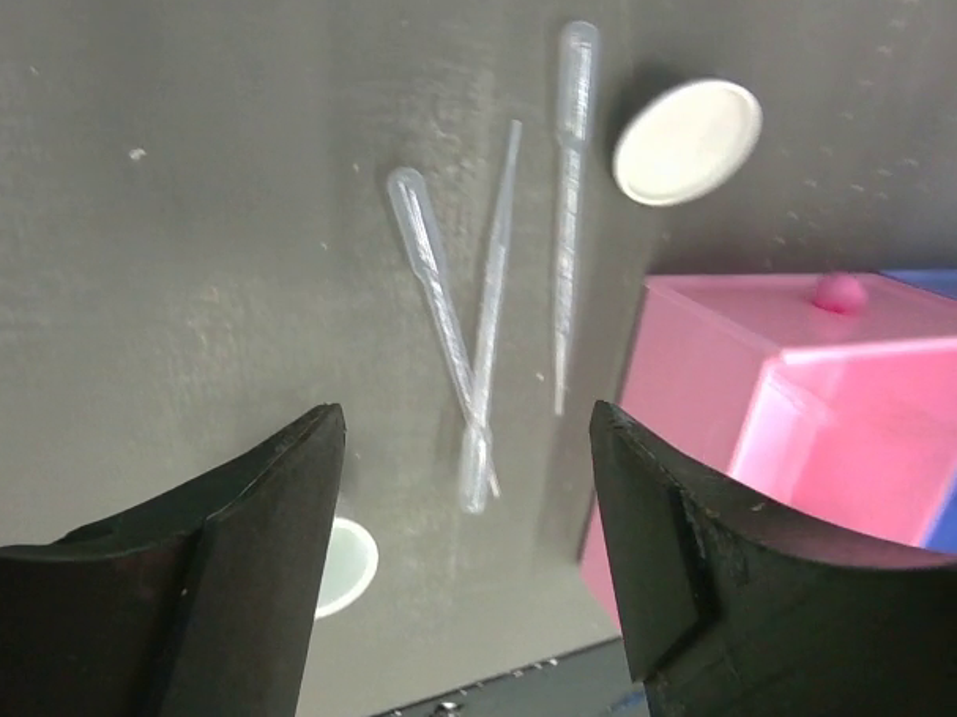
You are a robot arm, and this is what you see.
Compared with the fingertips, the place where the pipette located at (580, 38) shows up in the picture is higher.
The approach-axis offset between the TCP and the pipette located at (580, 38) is 131 mm.
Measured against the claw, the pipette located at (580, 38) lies right.
